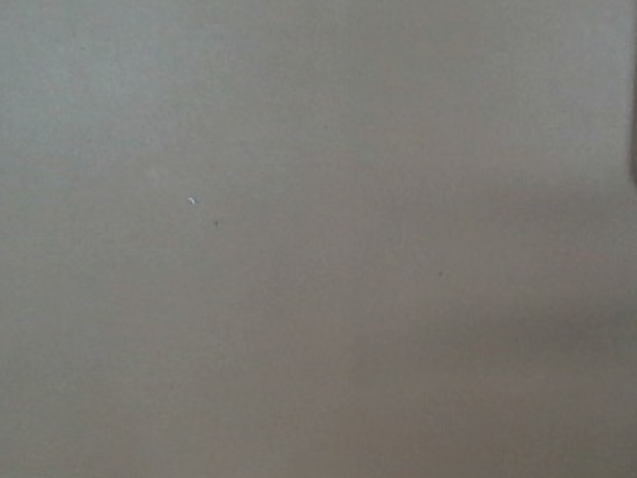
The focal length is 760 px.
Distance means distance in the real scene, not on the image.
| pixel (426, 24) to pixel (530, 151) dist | 11.9 cm |
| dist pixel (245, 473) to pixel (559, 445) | 25.6 cm |
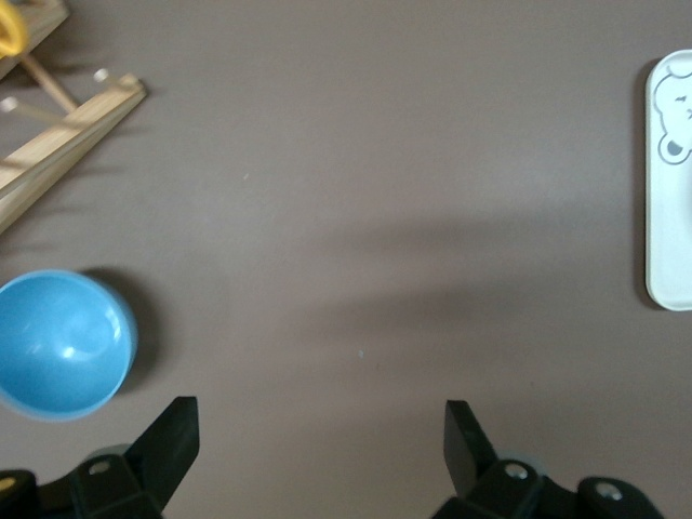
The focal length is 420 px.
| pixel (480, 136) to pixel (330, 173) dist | 15.9 cm |
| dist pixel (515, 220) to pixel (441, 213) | 7.9 cm |
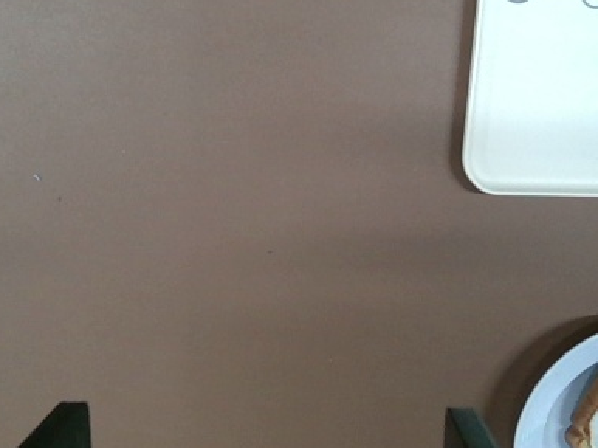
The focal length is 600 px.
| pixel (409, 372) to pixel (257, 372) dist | 13.6 cm |
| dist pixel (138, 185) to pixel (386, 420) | 30.4 cm |
